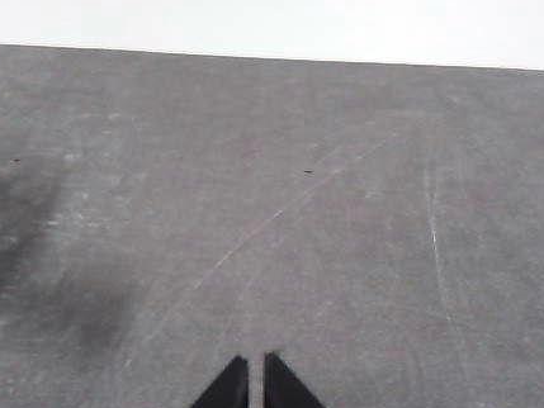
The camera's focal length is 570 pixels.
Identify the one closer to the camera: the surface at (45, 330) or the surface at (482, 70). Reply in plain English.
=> The surface at (45, 330) is nearer the lens.
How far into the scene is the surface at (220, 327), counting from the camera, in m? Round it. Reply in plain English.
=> Maybe 0.30 m.
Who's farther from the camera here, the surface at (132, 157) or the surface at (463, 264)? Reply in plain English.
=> The surface at (132, 157) is farther.
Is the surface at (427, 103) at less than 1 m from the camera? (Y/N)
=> Y
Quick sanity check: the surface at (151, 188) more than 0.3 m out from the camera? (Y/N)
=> Y
